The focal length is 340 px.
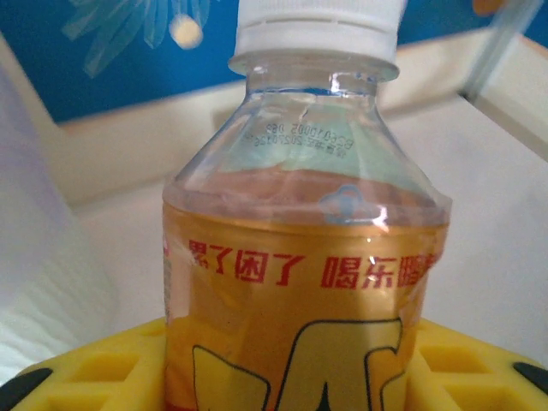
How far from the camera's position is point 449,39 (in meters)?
0.635

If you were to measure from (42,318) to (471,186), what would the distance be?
0.620 m

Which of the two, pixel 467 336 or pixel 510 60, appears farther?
pixel 510 60

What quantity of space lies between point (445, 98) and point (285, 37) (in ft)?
2.628

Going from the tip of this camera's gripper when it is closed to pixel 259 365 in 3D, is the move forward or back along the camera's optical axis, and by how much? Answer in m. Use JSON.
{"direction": "back", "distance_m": 0.037}

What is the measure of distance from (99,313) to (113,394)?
0.348m

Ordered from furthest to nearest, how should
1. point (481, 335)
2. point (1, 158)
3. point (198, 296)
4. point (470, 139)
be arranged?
point (470, 139) → point (481, 335) → point (1, 158) → point (198, 296)

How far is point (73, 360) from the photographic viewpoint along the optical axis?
0.219 ft

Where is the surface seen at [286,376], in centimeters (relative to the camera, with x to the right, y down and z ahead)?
(0.2, 2.9, 5.6)

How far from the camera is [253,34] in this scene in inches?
3.09

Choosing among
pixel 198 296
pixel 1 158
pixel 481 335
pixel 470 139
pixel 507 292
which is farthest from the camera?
pixel 470 139

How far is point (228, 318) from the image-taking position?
2.29 inches

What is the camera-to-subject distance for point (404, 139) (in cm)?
64.3

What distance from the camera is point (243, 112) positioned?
8.1 cm

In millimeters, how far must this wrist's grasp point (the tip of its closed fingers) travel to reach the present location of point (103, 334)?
360

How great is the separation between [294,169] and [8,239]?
212 mm

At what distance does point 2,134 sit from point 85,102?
255 mm

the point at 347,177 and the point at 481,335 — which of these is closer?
the point at 347,177

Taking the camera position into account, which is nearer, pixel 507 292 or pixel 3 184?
pixel 3 184

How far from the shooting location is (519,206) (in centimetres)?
55.1

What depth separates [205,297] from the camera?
0.060 m

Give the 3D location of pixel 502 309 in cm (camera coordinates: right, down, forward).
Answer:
(30.2, 13.9, 44.2)

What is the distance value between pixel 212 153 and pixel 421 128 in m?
0.681

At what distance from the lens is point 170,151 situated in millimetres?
543

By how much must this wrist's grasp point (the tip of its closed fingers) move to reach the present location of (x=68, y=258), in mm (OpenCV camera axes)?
(-169, 8, 178)

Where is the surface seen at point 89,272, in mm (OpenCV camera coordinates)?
(-178, 65, 321)

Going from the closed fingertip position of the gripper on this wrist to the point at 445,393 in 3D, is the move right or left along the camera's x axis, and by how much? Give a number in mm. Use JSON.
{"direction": "right", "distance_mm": 27}
